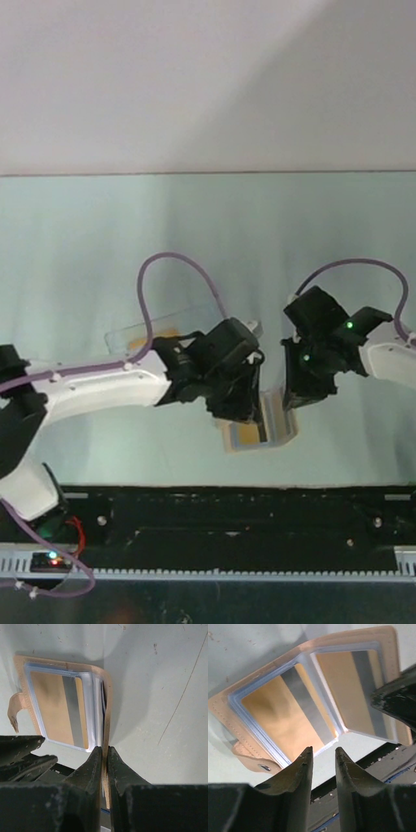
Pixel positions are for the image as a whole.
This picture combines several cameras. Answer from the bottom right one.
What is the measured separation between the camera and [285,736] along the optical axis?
171mm

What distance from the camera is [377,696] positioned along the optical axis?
12.8 cm

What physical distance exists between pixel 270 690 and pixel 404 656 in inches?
5.84

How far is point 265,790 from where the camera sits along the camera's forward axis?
0.229ft

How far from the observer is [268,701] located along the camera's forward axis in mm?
151

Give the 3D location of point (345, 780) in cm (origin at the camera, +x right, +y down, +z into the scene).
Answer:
(1.5, 2.3, 8.3)

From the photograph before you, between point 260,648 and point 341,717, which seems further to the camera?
point 341,717

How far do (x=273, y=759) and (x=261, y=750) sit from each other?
0.053 feet

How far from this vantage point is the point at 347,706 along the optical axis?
170 millimetres

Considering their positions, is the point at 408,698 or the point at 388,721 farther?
the point at 388,721

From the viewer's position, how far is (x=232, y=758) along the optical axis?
17.0 centimetres

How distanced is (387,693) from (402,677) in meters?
0.013

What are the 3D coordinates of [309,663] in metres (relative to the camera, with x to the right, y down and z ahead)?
(-0.002, -0.053, 0.153)

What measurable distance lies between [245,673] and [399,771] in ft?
0.885

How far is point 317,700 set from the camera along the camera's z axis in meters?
0.169

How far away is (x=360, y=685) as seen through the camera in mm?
141
